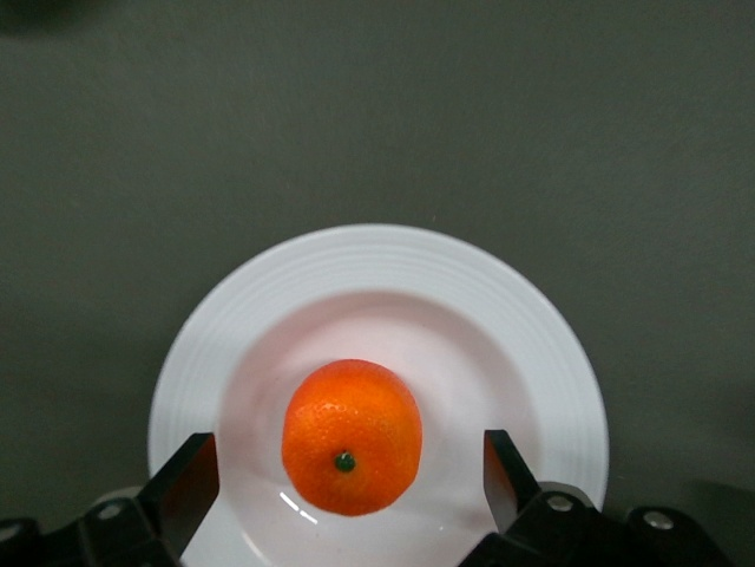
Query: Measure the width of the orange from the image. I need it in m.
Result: The real-world width of the orange is close to 0.061 metres.
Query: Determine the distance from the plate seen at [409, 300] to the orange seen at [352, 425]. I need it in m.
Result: The actual distance between the plate seen at [409, 300] and the orange seen at [352, 425] is close to 0.068 metres.
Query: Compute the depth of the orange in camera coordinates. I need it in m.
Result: In camera coordinates, the orange has a depth of 0.189 metres.
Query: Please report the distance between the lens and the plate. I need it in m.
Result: From where the picture was taken, the plate is about 0.226 metres away.
